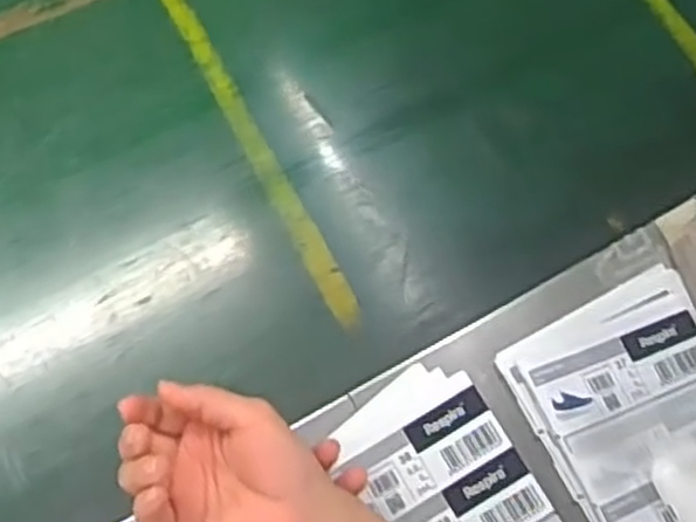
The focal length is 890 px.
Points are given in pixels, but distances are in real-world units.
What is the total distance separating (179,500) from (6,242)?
23.5cm

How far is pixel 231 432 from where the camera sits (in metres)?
0.488

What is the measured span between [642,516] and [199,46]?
0.446 metres

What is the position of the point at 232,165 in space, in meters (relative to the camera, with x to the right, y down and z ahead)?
(-0.084, -0.069, 0.633)

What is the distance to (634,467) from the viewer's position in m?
0.550

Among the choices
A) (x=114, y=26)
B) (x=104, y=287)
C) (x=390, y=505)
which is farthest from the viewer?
(x=114, y=26)

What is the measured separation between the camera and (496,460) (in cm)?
54.9

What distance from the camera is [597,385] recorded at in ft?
1.870

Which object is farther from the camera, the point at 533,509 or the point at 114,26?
the point at 114,26

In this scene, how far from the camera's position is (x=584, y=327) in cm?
59.1

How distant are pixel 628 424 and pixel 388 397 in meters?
0.147

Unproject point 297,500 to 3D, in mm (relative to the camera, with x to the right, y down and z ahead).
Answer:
(-27, 127, 477)

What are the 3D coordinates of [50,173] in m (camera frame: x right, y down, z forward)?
(-0.211, -0.062, 0.618)

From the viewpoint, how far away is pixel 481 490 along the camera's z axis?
0.544 metres

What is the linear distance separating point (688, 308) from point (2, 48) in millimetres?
518

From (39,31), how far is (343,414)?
364 mm

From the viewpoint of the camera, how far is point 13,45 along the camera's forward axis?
0.645 m

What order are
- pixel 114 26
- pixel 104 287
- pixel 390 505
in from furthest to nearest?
pixel 114 26 → pixel 104 287 → pixel 390 505

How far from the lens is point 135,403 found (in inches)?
19.14

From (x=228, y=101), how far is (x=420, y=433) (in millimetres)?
279

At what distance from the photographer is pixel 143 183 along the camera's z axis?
0.620 meters

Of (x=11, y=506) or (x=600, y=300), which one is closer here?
(x=11, y=506)
